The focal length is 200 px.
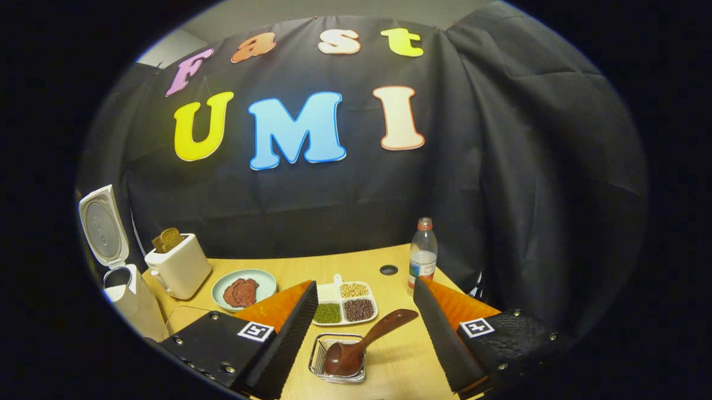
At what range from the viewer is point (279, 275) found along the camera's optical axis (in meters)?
0.516

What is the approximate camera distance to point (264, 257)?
66.9 centimetres

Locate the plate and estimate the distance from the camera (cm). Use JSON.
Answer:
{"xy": [267, 283], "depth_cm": 45.0}

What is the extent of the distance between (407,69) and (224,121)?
2.597 feet

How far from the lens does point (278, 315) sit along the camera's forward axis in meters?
0.084

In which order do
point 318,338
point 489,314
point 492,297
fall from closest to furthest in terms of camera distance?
1. point 489,314
2. point 318,338
3. point 492,297

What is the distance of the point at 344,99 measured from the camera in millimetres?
621

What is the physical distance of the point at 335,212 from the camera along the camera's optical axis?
2.231ft

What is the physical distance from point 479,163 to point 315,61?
79.4cm

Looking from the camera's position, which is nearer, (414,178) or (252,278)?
(252,278)

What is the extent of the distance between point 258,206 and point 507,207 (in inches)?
33.53

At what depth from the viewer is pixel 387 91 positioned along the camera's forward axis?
63.0 cm

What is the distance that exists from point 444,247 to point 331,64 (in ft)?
3.113

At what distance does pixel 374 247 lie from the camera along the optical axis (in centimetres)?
72.4

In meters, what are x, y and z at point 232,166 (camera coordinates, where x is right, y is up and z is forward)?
(-0.457, 0.142, 0.594)

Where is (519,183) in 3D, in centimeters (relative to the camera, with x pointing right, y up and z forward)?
(51.6, 6.1, 44.5)

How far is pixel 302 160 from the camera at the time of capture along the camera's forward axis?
25.01 inches

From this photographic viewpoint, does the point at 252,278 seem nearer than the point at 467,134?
Yes

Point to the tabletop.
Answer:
(391,354)
